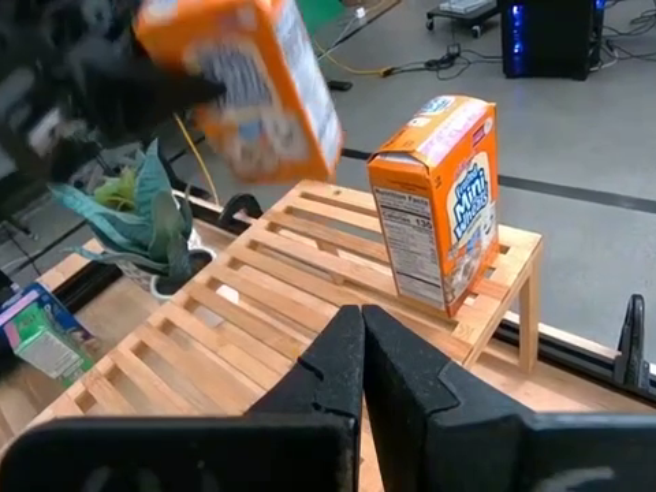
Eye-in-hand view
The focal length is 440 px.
Input: The point at 354,144 is further than the point at 652,463 by how much?
Output: 2.61 m
Input: How far back from the lens is the point at 443,64?
Output: 3.13 m
Input: The point at 62,220 vs the point at 202,316: is the first one nearer the camera? True or false?
Output: false
